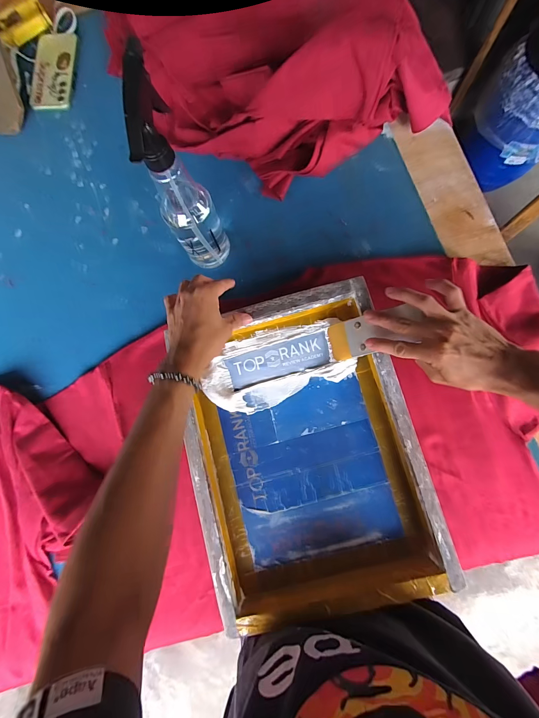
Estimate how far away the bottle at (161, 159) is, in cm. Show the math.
Opposite edges: (123, 54), (220, 266)
Actual span ~ 28.3 cm
Span in pixels = sqrt((220 - 123)**2 + (266 - 54)**2) = 233 px
Focal length ~ 300 px
Depth = focal length * actual span / span in pixels = 300 * 28.3 / 233 = 36.4 cm
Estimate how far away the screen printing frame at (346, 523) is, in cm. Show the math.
Opposite edges: (267, 301), (347, 612)
Actual span ~ 43.8 cm
Span in pixels = sqrt((347 - 267)**2 + (612 - 301)**2) = 321 px
Depth = focal length * actual span / span in pixels = 300 * 43.8 / 321 = 40.9 cm
